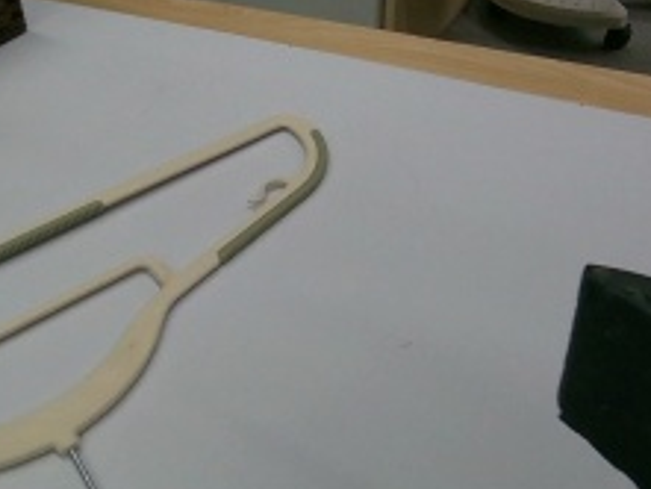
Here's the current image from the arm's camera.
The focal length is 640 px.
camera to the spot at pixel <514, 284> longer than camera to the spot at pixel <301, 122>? No
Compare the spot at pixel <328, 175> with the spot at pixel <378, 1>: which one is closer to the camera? spot at pixel <328, 175>
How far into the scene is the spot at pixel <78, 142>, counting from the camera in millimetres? 378
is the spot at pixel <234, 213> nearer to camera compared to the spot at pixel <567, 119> Yes
